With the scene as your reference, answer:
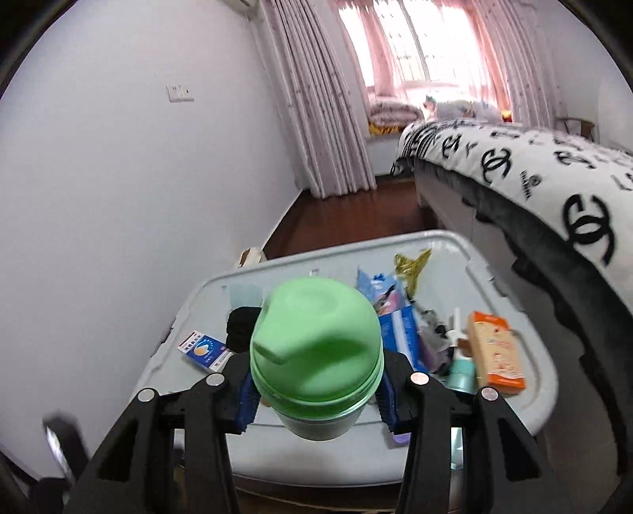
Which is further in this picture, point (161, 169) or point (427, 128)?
point (427, 128)

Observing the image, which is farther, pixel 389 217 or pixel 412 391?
pixel 389 217

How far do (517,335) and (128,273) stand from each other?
33.16 inches

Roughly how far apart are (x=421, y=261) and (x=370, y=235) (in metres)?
1.03

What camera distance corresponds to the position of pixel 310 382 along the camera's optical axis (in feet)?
0.20

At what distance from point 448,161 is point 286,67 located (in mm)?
1755

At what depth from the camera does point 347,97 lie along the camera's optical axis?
157.0 cm

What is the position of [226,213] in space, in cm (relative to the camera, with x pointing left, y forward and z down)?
(42.6, 102.7, -27.4)

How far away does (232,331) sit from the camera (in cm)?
33.1

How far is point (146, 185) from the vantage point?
58.4cm

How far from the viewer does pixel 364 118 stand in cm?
175.3

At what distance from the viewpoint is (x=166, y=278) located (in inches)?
26.04

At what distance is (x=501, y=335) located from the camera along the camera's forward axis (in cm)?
22.9

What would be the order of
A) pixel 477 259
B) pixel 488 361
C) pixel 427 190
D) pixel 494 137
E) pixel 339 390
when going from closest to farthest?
pixel 339 390, pixel 488 361, pixel 477 259, pixel 494 137, pixel 427 190

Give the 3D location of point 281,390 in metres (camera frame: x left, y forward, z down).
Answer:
(0.011, 0.064, 0.034)

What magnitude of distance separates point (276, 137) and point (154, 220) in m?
1.43

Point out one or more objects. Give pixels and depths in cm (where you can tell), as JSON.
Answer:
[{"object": "green-capped bottle", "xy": [316, 351], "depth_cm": 5.8}, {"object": "grey bin lid", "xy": [431, 245]}]

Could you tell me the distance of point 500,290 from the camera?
0.30 meters
